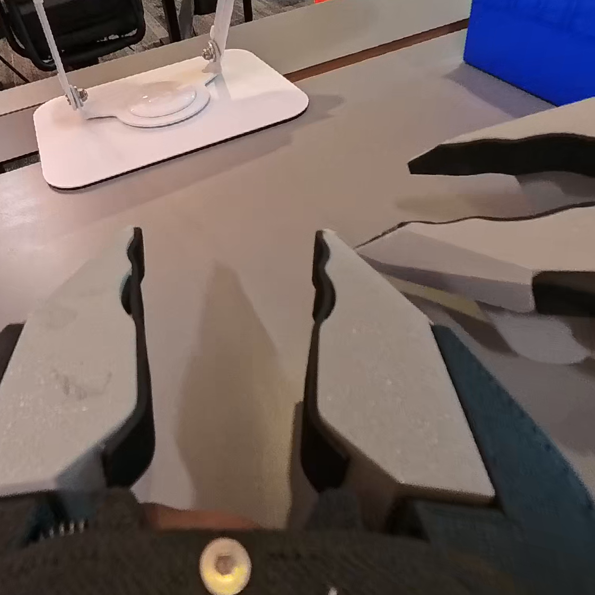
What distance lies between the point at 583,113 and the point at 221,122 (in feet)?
0.836

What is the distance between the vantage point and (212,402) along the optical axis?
191mm

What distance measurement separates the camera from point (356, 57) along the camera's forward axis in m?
0.414

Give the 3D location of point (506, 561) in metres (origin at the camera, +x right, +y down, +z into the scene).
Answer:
(0.025, 0.033, 0.061)

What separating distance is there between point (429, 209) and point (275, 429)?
0.543ft

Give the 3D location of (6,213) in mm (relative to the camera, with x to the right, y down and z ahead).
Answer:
(-212, -61, 274)

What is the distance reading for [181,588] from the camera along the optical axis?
49 millimetres

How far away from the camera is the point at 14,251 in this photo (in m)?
0.251

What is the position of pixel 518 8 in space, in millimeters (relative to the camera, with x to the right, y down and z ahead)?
(155, -211, 326)

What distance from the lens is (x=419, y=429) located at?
7.6 cm

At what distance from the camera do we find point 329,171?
0.982 feet

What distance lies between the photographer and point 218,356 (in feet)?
0.677

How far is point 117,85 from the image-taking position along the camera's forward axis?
0.387 m

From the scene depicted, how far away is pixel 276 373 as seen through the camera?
201 mm
